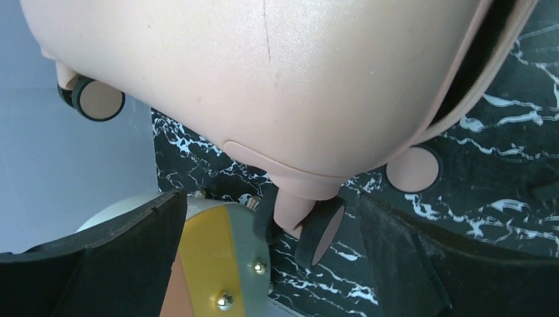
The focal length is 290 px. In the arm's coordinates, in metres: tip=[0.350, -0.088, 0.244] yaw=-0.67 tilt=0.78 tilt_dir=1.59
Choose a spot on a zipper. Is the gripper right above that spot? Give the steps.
Zipper: at (521, 13)
Spot straight below the gripper: (284, 185)
Offset right in the picture ≈ 0.099 m
Offset up in the picture ≈ 0.095 m
Picture right, in the arm's axes = (cos(yaw), sin(yaw)) = (cos(-0.67), sin(-0.67)) = (0.784, -0.621)
Picture up, in the arm's axes = (-sin(yaw), cos(yaw)) = (0.621, 0.784)
Move = offset right · picture right + offset up · picture up = 0.099 · (0.784, -0.621) + 0.095 · (0.621, 0.784) = (0.137, 0.013) m
Goal = tip + move = (0.350, -0.088) + (0.137, 0.013) = (0.487, -0.075) m
Distance to move = √(0.137² + 0.013²) = 0.138 m
Lined up (within 0.02 m)? 0.138 ≥ 0.02, so no
